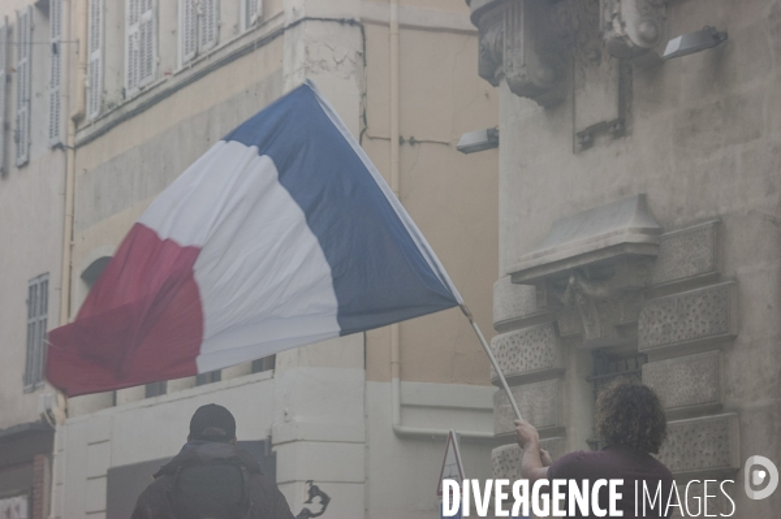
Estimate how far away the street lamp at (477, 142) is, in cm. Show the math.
Endpoints: (456, 145), (499, 136)
Actual size ~ 33.6 cm
Size in the image = sqrt((499 - 456)**2 + (145 - 136)**2) = 44 px
Focal length ~ 1500 px
Depth = focal length * actual size / size in the image = 1500 * 33.6 / 44 = 1145.5 cm
